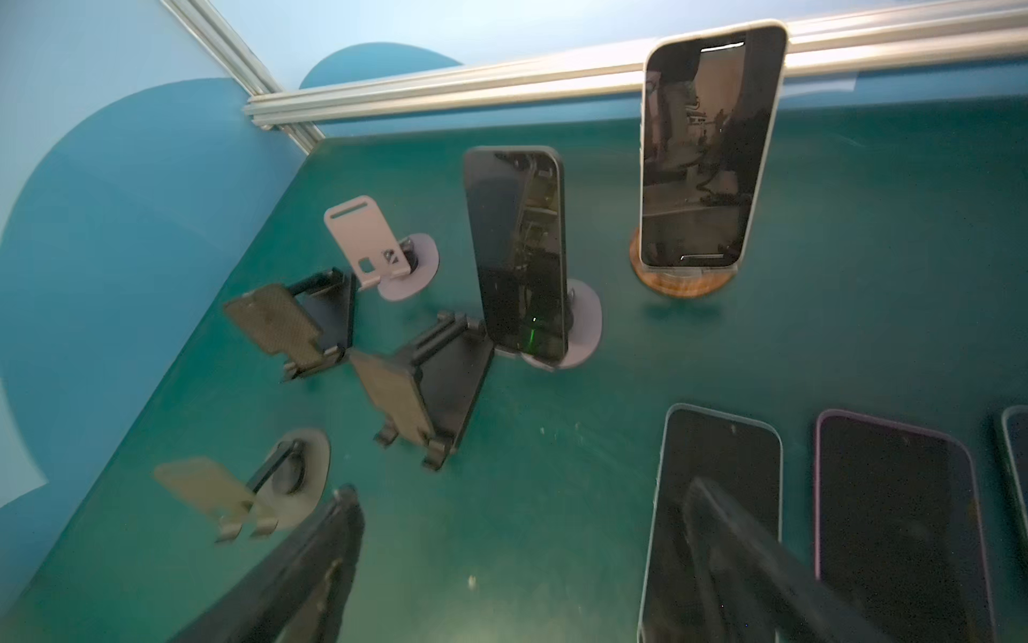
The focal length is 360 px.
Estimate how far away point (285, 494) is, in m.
0.337
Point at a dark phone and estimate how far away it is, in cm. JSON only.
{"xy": [512, 177], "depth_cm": 22.4}
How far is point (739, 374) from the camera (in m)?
0.271
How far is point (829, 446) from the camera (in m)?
0.232
